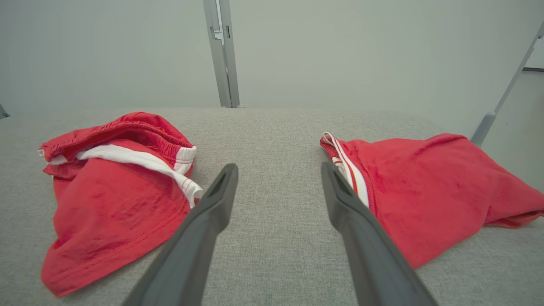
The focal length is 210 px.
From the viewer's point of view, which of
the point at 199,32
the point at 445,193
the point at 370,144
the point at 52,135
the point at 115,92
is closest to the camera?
the point at 445,193

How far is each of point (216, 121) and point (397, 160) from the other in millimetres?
300

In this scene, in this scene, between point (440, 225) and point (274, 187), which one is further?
point (274, 187)

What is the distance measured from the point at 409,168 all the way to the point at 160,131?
28.5 centimetres

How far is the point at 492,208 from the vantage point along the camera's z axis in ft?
0.637

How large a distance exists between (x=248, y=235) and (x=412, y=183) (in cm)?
17.3

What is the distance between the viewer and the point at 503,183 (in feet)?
0.668

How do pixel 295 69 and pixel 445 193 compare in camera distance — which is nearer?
pixel 445 193

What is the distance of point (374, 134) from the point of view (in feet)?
1.154

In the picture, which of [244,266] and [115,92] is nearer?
[244,266]

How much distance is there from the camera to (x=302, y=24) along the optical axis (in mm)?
629

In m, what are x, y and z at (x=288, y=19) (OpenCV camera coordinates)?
(0.050, -0.402, 0.624)

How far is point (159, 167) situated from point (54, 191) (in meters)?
0.173

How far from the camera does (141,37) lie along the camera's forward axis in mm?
667

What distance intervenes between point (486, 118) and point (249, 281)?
1032 mm

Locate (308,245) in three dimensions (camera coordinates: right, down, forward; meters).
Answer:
(0.034, 0.084, 0.191)

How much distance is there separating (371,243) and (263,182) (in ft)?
0.632

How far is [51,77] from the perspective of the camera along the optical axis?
0.761 metres

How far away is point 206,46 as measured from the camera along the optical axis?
67.5 cm

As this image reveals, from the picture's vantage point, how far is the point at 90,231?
0.171m

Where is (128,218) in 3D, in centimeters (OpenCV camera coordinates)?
(-13.3, 6.1, 19.1)

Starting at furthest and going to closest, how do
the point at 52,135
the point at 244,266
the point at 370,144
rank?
the point at 52,135 → the point at 370,144 → the point at 244,266

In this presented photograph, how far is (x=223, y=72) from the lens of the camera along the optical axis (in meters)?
0.722
